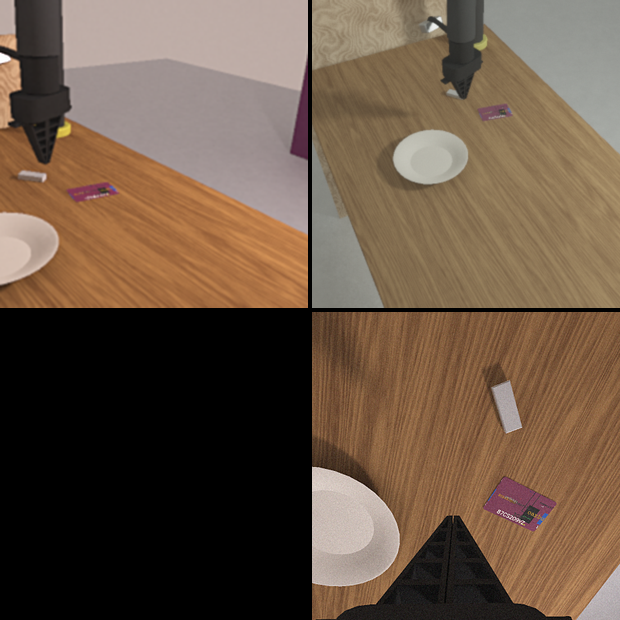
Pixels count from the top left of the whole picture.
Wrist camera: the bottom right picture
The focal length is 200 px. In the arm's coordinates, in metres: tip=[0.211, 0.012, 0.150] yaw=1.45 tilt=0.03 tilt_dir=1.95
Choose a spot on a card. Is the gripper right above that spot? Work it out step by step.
Card: at (519, 504)
Going straight down, the gripper lands at: (454, 483)
Gap right in the image ≈ 0.085 m
Gap up in the image ≈ -0.032 m
Image right, in the arm's axes = (cos(yaw), sin(yaw)) = (cos(1.45), sin(1.45)) = (0.121, 0.993)
Image up, in the arm's axes = (-sin(yaw), cos(yaw)) = (-0.993, 0.121)
Move = gap right × image right + gap up × image up = 0.085 × (0.121, 0.993) + (-0.032) × (-0.993, 0.121) = (0.042, 0.081) m
Target = tip + move = (0.211, 0.012) + (0.042, 0.081) = (0.253, 0.093) m
Length of the move = √(0.042² + 0.081²) = 0.091 m
Lined up (within 0.02 m)? 0.091 ≥ 0.02, so no
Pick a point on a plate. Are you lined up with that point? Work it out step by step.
Plate: at (325, 527)
Going straight down, the gripper lands at: (454, 483)
Gap right in the image ≈ -0.171 m
Gap up in the image ≈ -0.059 m
Image right, in the arm's axes = (cos(yaw), sin(yaw)) = (cos(1.45), sin(1.45)) = (0.121, 0.993)
Image up, in the arm's axes = (-sin(yaw), cos(yaw)) = (-0.993, 0.121)
Move = gap right × image right + gap up × image up = -0.171 × (0.121, 0.993) + (-0.059) × (-0.993, 0.121) = (0.038, -0.177) m
Target = tip + move = (0.211, 0.012) + (0.038, -0.177) = (0.249, -0.165) m
Length of the move = √(0.038² + (-0.177)²) = 0.181 m
Lined up (within 0.02 m)? 0.181 ≥ 0.02, so no
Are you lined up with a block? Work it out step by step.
Block: at (506, 406)
Going straight down, the gripper lands at: (454, 483)
Gap right in the image ≈ 0.056 m
Gap up in the image ≈ 0.093 m
Image right, in the arm's axes = (cos(yaw), sin(yaw)) = (cos(1.45), sin(1.45)) = (0.121, 0.993)
Image up, in the arm's axes = (-sin(yaw), cos(yaw)) = (-0.993, 0.121)
Move = gap right × image right + gap up × image up = 0.056 × (0.121, 0.993) + 0.093 × (-0.993, 0.121) = (-0.086, 0.067) m
Target = tip + move = (0.211, 0.012) + (-0.086, 0.067) = (0.125, 0.079) m
Length of the move = √((-0.086)² + 0.067²) = 0.109 m
Lined up (within 0.02 m)? 0.109 ≥ 0.02, so no
